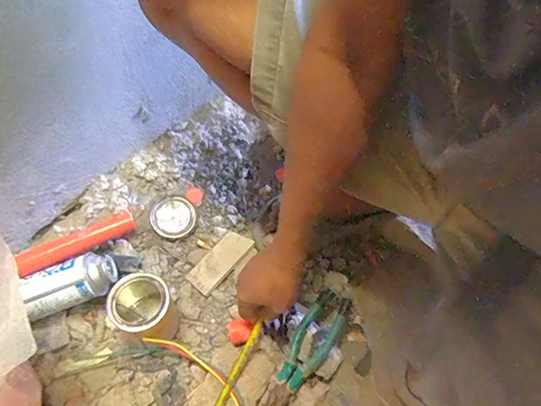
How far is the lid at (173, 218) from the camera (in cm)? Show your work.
Endpoints: (149, 218), (197, 218)
Actual size ≈ 8.4 cm
Apparent size = 197 − 149 = 48 px
Focal length ≈ 420 px
Depth = focal length × actual size ÷ apparent size = 420 × 8.4 ÷ 48 = 73.5 cm
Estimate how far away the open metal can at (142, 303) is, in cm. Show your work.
Endpoints: (105, 309), (177, 309)
Actual size ≈ 10.7 cm
Apparent size = 177 − 105 = 72 px
Depth = focal length × actual size ÷ apparent size = 420 × 10.7 ÷ 72 = 62.4 cm
